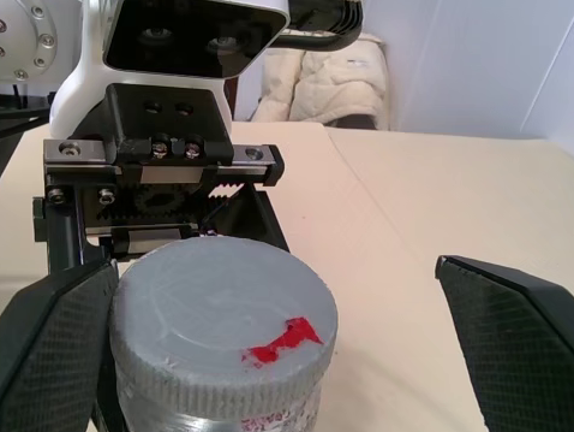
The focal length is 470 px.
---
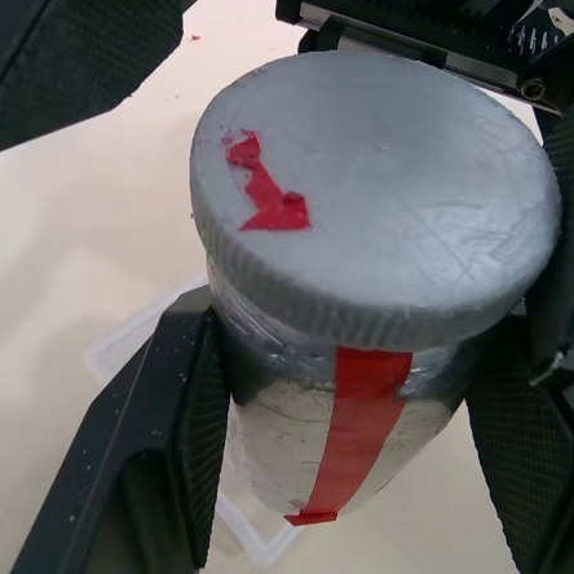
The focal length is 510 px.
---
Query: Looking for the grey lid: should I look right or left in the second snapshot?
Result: right
